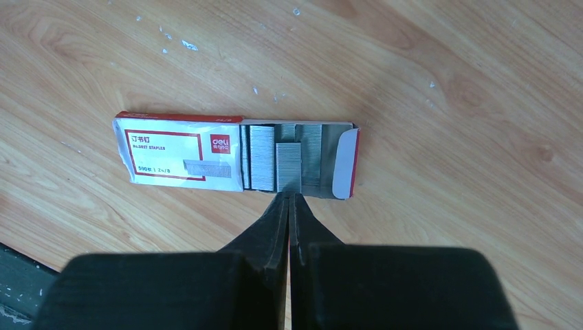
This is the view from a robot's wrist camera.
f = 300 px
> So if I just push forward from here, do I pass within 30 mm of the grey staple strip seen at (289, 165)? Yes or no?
yes
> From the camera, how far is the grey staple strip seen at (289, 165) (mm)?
about 149 mm
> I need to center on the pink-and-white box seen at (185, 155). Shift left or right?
left
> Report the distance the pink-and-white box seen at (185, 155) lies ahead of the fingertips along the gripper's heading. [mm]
about 19 mm
